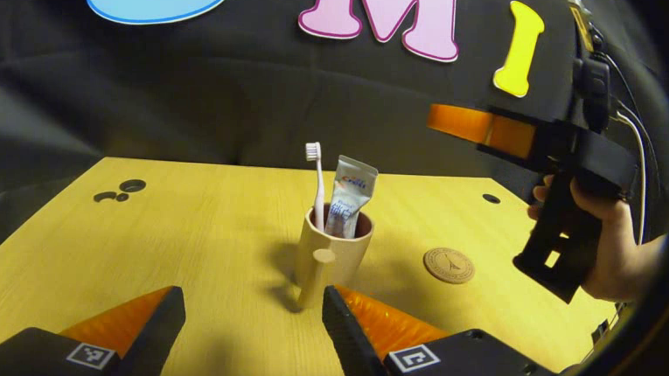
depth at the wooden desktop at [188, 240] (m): 0.324
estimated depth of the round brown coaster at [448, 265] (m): 0.389
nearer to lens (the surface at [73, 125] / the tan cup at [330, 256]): tan cup at [330, 256]
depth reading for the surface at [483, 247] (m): 0.443
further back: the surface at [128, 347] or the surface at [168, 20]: surface at [168, 20]
